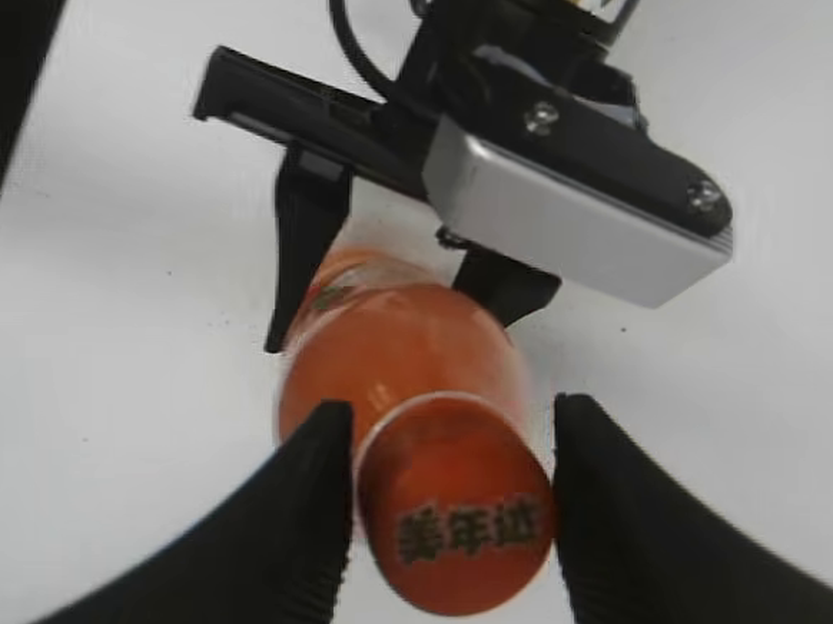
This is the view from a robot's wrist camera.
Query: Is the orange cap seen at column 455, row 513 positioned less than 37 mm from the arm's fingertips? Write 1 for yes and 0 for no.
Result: 1
